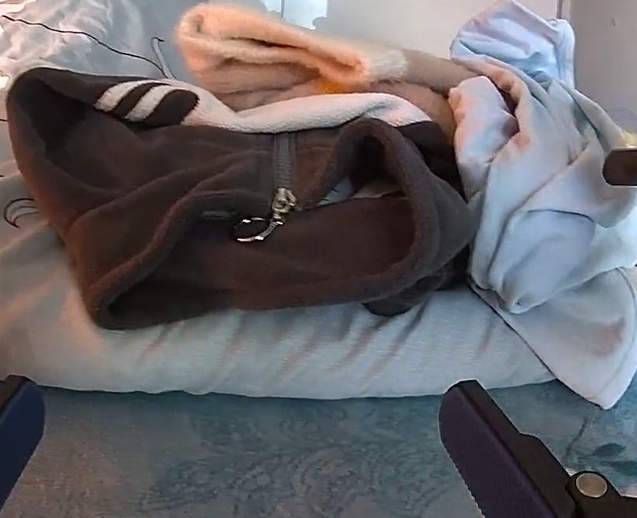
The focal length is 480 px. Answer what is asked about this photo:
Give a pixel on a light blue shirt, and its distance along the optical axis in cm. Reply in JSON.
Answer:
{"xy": [542, 174], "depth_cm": 21.7}

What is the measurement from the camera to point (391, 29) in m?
1.426

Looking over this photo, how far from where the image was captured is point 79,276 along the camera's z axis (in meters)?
0.201

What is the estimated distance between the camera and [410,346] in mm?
233

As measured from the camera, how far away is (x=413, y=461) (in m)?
0.212

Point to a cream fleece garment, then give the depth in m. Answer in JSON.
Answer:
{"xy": [269, 42], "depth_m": 0.301}

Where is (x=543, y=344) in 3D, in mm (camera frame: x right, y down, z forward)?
(130, 49, 249)

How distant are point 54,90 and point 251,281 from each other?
7.09 inches

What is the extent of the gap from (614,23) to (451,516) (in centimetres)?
316.8

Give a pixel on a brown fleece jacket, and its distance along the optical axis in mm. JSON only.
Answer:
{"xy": [230, 206], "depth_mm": 211}

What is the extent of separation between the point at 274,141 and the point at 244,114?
27 mm

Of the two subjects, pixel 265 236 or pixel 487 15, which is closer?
pixel 265 236

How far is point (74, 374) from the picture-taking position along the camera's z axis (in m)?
0.200

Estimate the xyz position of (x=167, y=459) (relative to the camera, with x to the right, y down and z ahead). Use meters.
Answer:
(-0.064, 0.091, 0.194)

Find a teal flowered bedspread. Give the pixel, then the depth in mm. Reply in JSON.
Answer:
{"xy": [230, 486], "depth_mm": 190}

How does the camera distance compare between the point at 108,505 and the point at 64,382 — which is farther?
the point at 64,382

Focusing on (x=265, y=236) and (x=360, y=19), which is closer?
(x=265, y=236)

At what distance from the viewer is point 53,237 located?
0.228 metres

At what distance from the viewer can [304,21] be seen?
4.487ft

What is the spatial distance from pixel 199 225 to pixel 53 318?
3.22 inches

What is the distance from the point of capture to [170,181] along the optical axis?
21.8 centimetres
